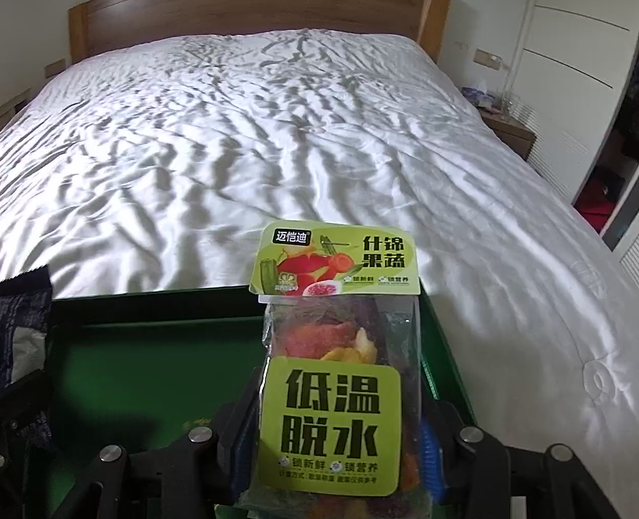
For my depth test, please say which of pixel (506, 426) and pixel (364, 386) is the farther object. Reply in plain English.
Between pixel (364, 386) and pixel (506, 426), the one that lies farther from the camera is pixel (506, 426).
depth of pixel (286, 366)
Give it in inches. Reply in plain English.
The camera sees pixel (286, 366) at a depth of 3.3 inches.
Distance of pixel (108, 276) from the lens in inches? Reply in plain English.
The z-distance from the camera to pixel (108, 276) is 8.7 inches.
